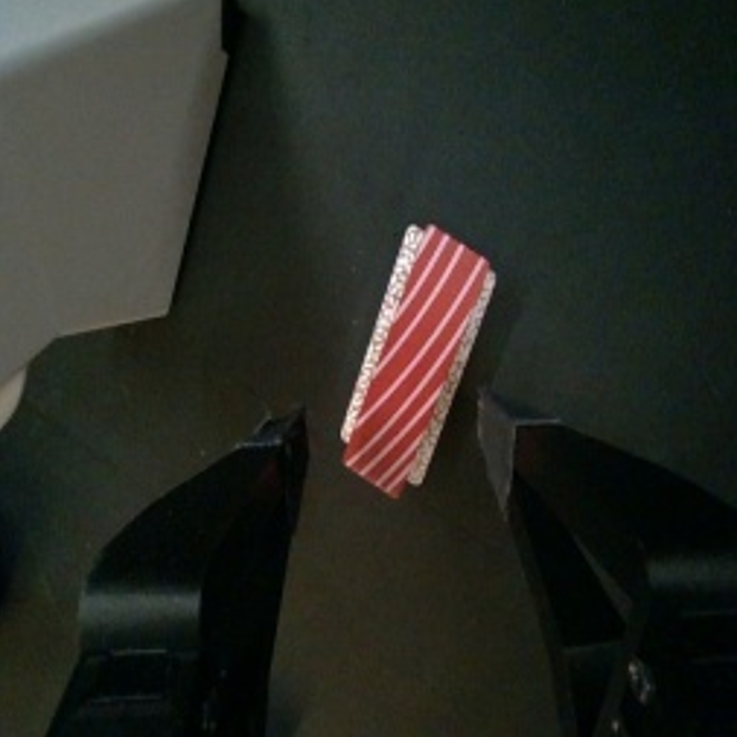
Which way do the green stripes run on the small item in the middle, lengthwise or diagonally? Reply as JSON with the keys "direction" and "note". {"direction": "diagonally", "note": "The stripes are pale pink or white on red, not green."}
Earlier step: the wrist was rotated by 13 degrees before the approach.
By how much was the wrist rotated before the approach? 13 degrees
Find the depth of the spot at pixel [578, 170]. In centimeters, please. ~18.7 cm
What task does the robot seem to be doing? Picking up a small striped object
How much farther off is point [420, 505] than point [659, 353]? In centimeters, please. ~3.0 cm
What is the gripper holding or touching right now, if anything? Nothing yet
